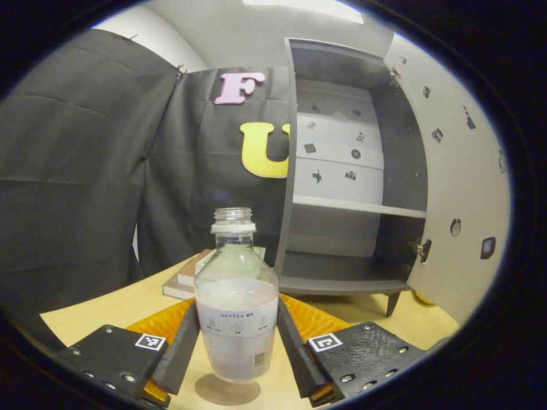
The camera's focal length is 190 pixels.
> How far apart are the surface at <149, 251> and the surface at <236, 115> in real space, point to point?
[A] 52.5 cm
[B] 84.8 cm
[A]
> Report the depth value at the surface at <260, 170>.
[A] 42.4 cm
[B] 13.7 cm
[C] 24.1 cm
[A]
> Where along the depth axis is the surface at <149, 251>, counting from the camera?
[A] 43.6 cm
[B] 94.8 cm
[A]
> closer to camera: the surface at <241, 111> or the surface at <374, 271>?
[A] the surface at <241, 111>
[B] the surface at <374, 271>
[B]
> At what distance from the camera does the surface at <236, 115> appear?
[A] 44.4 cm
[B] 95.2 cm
[A]
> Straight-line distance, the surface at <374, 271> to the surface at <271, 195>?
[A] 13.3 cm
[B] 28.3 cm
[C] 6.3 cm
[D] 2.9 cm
[B]
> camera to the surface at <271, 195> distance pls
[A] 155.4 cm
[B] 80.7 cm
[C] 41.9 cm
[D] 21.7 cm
[C]
